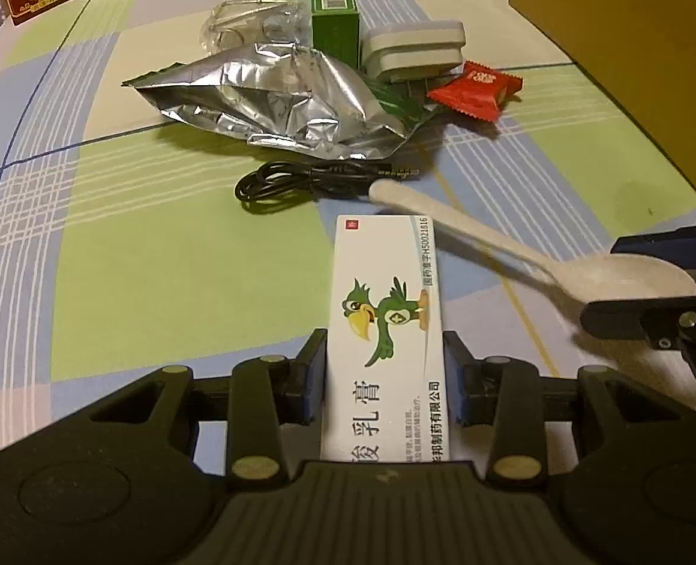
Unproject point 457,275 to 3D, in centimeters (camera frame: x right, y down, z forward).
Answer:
(5.0, -0.3, 20.1)

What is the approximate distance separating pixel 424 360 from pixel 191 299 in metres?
0.112

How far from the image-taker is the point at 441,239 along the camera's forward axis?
0.694 ft

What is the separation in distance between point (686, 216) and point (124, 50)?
0.451m

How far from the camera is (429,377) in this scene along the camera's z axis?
5.32 inches

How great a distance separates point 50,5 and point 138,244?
1.451ft

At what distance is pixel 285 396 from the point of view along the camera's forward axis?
0.103 metres

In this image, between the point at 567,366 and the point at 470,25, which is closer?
the point at 567,366

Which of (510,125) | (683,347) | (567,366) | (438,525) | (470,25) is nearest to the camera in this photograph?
(438,525)

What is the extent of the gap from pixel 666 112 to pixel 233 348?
0.997ft

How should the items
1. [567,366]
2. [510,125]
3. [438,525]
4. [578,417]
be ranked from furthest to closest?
[510,125] → [567,366] → [578,417] → [438,525]

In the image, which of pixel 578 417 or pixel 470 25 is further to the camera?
pixel 470 25

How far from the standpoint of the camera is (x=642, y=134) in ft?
0.864

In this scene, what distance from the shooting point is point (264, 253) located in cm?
20.9

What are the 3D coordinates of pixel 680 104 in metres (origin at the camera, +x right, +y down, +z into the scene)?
(0.218, -0.113, 0.218)

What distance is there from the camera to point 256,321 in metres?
0.190

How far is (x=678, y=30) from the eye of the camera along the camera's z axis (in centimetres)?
19.3

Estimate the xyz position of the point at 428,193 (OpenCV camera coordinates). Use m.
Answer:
(0.042, -0.047, 0.230)

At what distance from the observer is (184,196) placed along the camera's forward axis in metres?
0.229

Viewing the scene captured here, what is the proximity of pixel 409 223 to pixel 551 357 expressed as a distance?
85mm

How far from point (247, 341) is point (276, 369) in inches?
3.23

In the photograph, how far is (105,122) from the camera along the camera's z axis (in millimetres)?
265

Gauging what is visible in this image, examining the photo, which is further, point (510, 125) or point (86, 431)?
point (510, 125)
